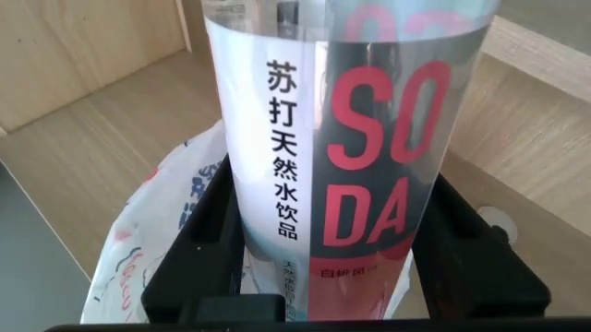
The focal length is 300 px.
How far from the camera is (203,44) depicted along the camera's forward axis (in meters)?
0.52

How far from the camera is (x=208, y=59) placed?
502 millimetres
